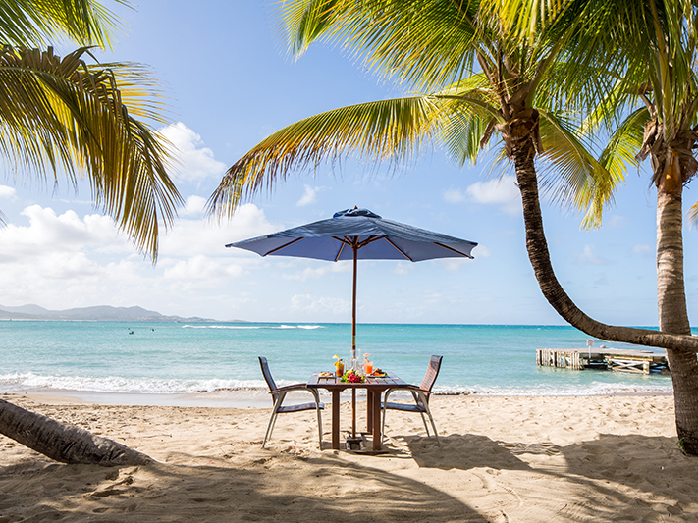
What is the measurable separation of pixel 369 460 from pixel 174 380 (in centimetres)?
1221

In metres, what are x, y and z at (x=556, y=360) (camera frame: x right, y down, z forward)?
(8.93, 4.27, 20.22)

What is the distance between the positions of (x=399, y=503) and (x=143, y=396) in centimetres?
943

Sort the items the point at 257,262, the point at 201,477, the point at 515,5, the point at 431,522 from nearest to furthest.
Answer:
the point at 515,5, the point at 431,522, the point at 201,477, the point at 257,262

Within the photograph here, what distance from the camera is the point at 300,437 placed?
4932mm

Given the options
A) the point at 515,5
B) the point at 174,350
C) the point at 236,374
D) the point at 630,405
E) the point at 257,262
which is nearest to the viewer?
the point at 515,5

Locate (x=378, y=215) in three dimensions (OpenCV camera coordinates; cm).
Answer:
(31, -49, 502)

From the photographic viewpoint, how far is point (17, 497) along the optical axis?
2908mm

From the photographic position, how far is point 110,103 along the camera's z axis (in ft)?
9.60

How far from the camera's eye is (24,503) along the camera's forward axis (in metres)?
2.80

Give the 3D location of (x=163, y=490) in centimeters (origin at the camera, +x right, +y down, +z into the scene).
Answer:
(-118, 146, 304)

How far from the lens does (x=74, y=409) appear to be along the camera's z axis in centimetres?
778

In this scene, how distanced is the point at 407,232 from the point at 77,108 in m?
2.74

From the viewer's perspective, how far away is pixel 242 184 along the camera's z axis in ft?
15.1

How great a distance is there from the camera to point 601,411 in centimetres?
672

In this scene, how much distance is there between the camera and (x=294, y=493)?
9.96 feet

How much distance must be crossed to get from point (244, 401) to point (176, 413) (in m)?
2.64

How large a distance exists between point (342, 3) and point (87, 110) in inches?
76.9

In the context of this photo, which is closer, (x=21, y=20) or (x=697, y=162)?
(x=21, y=20)

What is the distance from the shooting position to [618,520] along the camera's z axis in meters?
2.64

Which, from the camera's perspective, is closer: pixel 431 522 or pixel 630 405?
pixel 431 522

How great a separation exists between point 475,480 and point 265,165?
3218 mm

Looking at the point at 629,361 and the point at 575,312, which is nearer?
the point at 575,312
